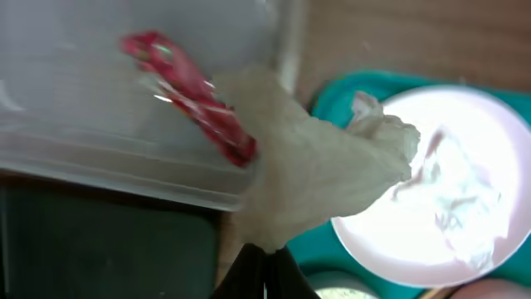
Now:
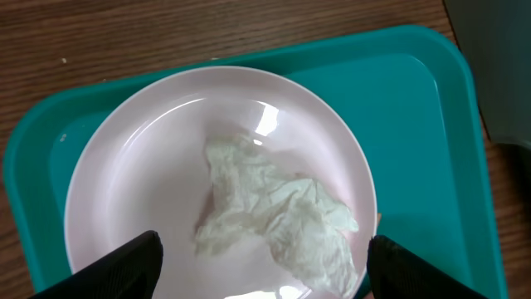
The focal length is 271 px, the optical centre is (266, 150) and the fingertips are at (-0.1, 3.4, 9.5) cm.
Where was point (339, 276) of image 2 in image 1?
[480, 258]
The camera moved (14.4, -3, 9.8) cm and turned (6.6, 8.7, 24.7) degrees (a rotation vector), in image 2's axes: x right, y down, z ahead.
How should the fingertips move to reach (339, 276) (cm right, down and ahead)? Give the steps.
Same point in image 1: (480, 258)
Lens distortion: small
With the camera's turn undone = (480, 258) rotated by (-6.6, -8.7, -24.7) degrees = (455, 195)
Disparity in x = 455 - 339 = 116 px
Pixels from centre = 455 - 266 = 189 px
Depth = (focal length * move right - pixels from centre * move ahead) / disparity = (271 * 14.4 - 189 * 9.8) / 116 = (3902.4 - 1852.2) / 116 = 2050.2 / 116 = 17.7 cm
Right of the camera = (x - centre x) * depth / focal length = (339 - 266) * 17.7 / 271 = 4.8 cm
Down from the camera = (y - centre y) * depth / focal length = (276 - 150) * 17.7 / 271 = 8.2 cm
From the fingertips = (right, down, depth) - fingertips = (4.8, 8.2, 17.7) - (-0.1, 3.4, 9.5) = (4.9, 4.8, 8.2) cm
If I closed now, would that point be between the fingertips? no
